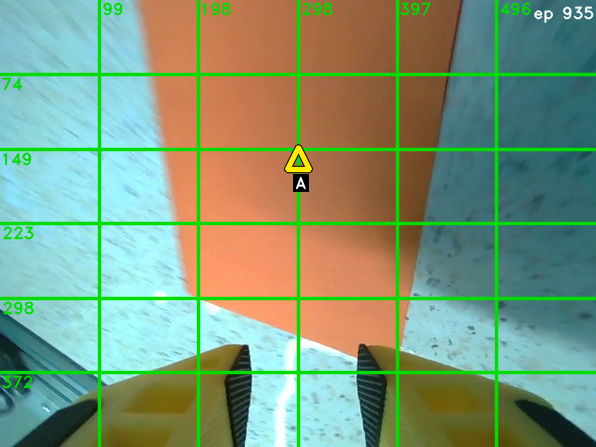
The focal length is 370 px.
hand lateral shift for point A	0.2 cm left
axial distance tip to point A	3.8 cm
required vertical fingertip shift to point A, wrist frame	4.2 cm up
